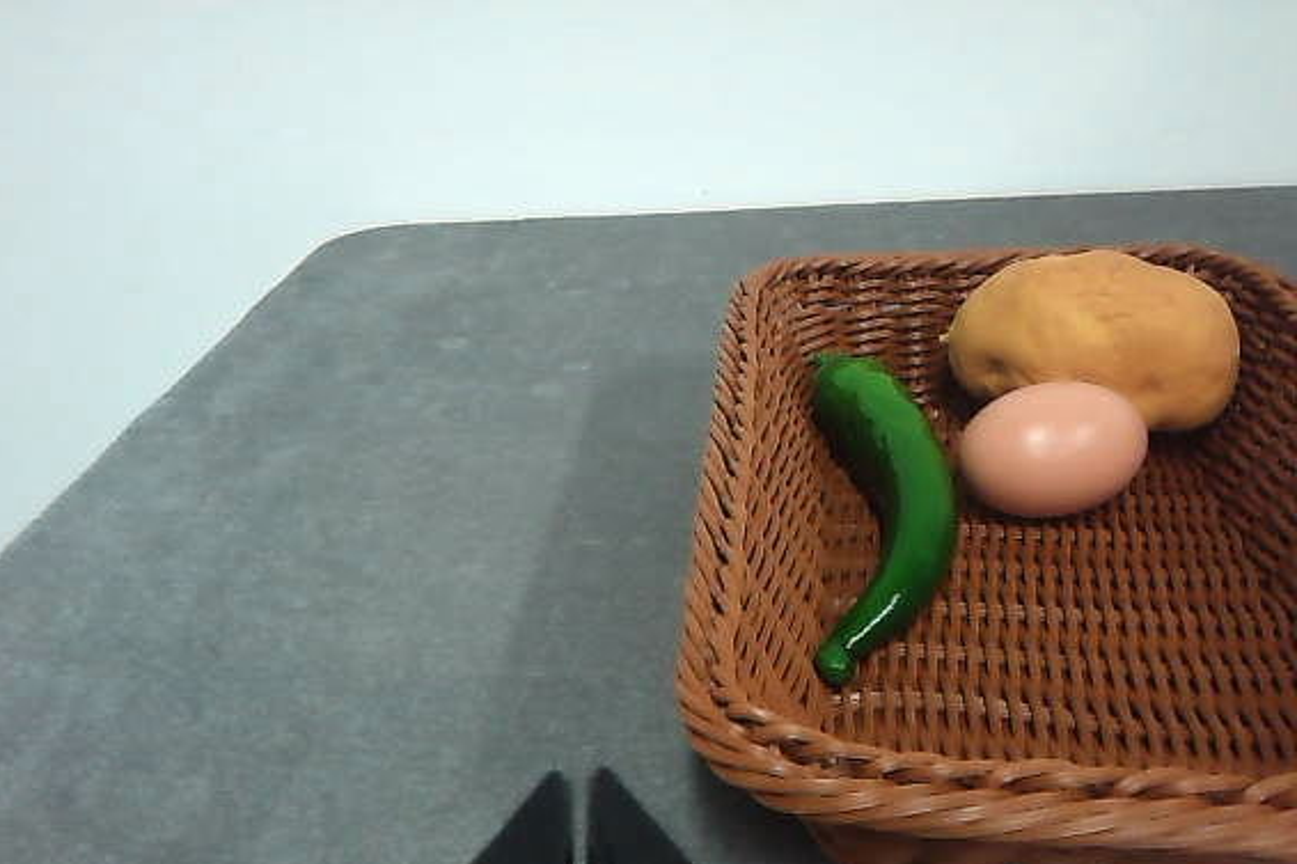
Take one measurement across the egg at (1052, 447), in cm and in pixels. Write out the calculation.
Real size ≈ 4.3 cm
Edge pixels: (1052, 383), (1052, 516)
Size in the image = 516 − 383 = 133 px
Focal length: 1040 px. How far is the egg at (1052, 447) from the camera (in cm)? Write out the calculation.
Depth = focal length × real size / size in the image = 1040 × 4.3 / 133 = 33.6 cm
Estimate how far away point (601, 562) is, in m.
0.367
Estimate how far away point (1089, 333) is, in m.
0.351
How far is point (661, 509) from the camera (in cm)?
39.3
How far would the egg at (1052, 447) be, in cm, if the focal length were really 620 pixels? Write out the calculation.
Depth = focal length × real size / size in the image = 620 × 4.3 / 133 = 20.0 cm
